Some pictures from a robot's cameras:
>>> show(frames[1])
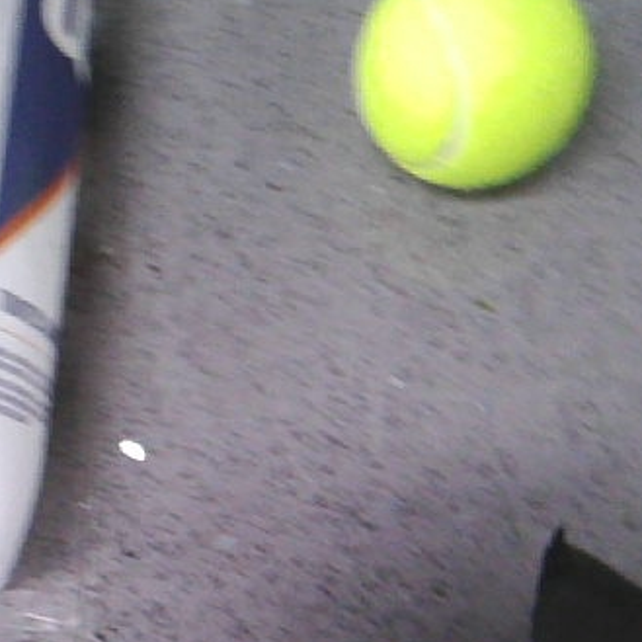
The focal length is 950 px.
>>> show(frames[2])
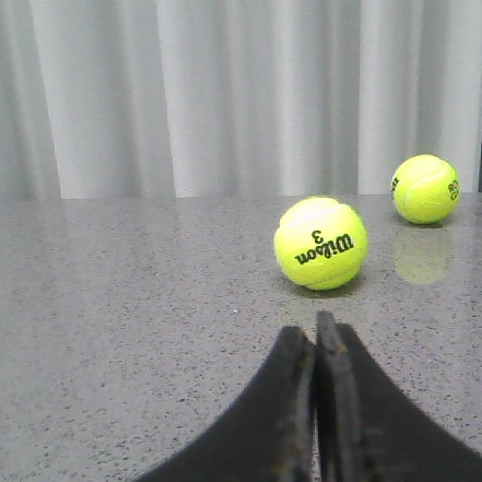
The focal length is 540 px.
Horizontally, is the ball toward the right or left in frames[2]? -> right
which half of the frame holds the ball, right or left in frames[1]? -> right
